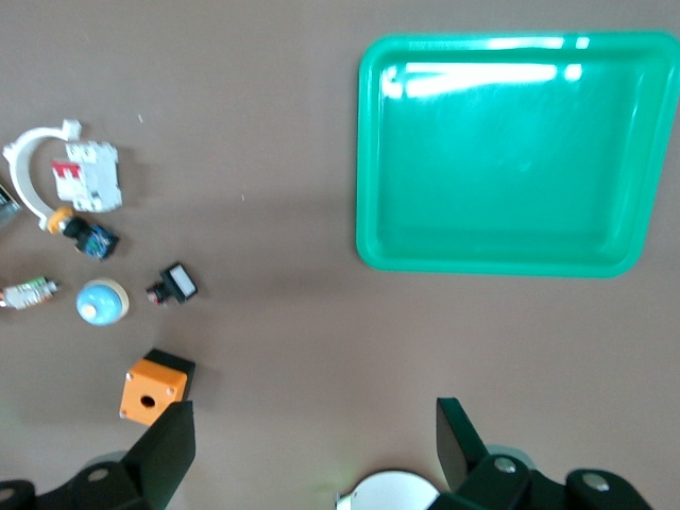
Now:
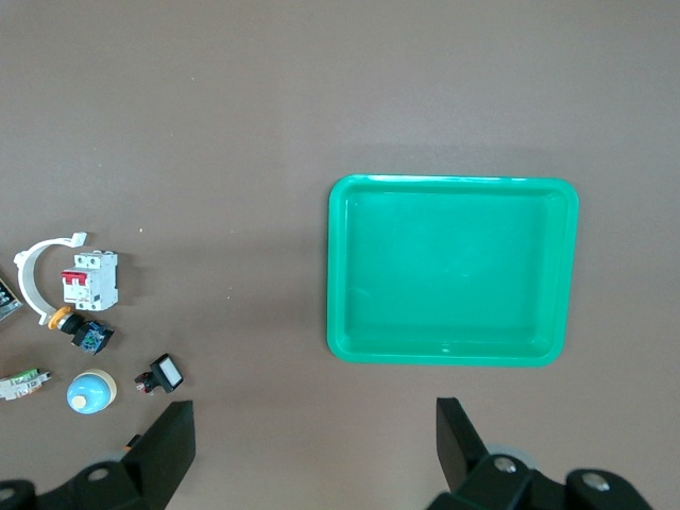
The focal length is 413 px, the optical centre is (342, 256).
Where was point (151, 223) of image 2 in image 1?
[151, 109]
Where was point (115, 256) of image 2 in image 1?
[113, 150]
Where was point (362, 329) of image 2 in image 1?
[397, 234]
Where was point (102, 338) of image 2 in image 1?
[108, 244]
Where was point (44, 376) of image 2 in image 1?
[52, 285]
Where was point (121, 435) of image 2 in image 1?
[138, 347]
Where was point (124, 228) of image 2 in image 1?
[122, 116]
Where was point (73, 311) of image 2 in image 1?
[75, 214]
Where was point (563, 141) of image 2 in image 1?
out of view
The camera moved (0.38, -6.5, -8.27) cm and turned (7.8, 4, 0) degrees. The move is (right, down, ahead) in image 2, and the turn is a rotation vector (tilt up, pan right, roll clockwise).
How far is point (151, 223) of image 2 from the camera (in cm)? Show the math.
In image 1: (151, 109)
Lens distortion: small
Corrected for the turn = (151, 109) rotated by (-7.8, -4, 0) degrees = (123, 166)
Disparity in y = 166 - 223 = -57 px
Pixels from centre = 166 - 256 = -90 px
Depth = (focal length · move down - pixels from centre · move ahead) / disparity = (413 · (-6.5) - (-90) · (-8.27)) / (-57) = (-2684.5 - 744.3) / (-57) = -3428.8 / (-57) = 60.2 cm
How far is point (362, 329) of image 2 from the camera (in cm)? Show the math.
In image 1: (397, 234)
Lens distortion: small
Corrected for the turn = (397, 234) rotated by (-7.8, -4, 0) degrees = (368, 290)
Disparity in y = 290 - 329 = -39 px
Pixels from centre = 290 - 256 = 34 px
Depth = (focal length · move down - pixels from centre · move ahead) / disparity = (413 · (-6.5) - 34 · (-8.27)) / (-39) = (-2684.5 - (-281.18)) / (-39) = -2403.32 / (-39) = 61.6 cm
